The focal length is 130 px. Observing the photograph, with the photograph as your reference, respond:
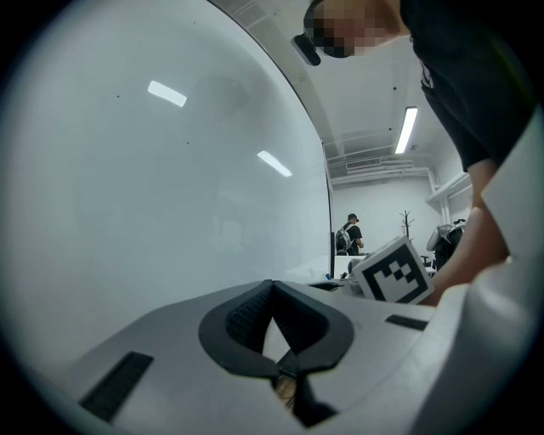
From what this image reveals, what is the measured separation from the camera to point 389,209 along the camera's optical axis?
2.805 metres

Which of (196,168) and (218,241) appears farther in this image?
(218,241)

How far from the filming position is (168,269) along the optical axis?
9.3 centimetres

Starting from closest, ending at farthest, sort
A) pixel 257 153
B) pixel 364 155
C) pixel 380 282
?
1. pixel 380 282
2. pixel 257 153
3. pixel 364 155

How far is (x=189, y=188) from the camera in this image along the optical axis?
11.4cm

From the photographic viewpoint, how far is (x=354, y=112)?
1.867 metres

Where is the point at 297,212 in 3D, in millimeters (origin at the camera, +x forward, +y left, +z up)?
(325, -63, 12)

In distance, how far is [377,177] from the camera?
2.898m

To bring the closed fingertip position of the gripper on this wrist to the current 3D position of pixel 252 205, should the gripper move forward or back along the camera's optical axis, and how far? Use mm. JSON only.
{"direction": "forward", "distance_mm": 81}

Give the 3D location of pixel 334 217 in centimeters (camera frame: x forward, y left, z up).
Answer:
(363.0, -185.9, -1.9)

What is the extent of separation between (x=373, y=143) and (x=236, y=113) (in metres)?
3.929

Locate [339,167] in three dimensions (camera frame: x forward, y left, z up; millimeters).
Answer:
(3570, -2077, 1540)

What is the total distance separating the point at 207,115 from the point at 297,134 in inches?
13.04

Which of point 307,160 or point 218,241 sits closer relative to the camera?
point 218,241

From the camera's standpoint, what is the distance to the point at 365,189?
327.1cm

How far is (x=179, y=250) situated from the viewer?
10.4 cm

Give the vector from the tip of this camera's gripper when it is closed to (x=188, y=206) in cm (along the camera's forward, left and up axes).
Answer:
(0.3, 9.1, 6.4)

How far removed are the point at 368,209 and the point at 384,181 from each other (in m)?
1.013

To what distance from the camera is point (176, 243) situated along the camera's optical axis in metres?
0.102

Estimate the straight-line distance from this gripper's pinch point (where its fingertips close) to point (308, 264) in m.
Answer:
0.308

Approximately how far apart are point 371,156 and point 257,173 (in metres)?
4.215

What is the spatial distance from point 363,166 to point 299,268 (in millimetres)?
3738

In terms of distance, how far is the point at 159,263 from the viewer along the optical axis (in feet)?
0.284

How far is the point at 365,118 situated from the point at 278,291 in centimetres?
341.5

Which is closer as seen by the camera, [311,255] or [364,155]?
[311,255]

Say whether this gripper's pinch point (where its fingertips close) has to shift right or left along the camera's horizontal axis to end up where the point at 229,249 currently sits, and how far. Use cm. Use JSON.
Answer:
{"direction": "left", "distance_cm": 6.2}

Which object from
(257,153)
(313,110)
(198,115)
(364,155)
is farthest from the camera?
(364,155)
